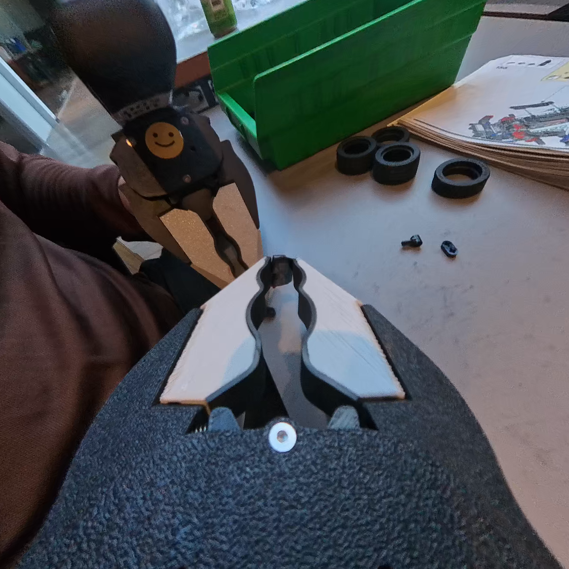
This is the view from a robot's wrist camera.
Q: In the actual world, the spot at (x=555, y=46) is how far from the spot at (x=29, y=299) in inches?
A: 26.1 inches
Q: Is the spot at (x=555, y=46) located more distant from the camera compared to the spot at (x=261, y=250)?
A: yes
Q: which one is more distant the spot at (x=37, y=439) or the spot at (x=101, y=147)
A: the spot at (x=101, y=147)
